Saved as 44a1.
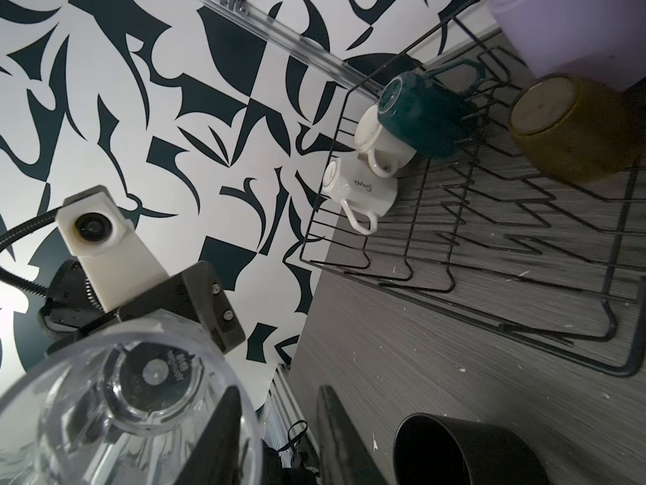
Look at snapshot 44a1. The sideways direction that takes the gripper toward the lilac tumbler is right.
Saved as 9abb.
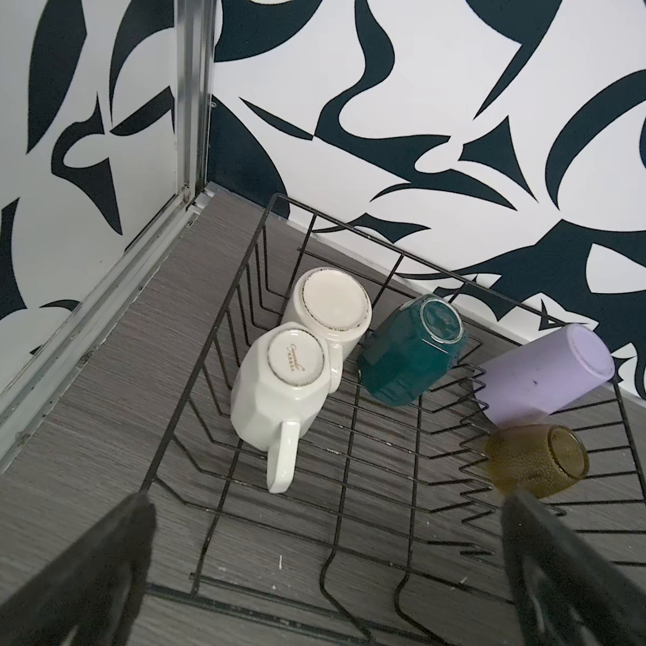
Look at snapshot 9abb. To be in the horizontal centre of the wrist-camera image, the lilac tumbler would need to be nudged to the left.
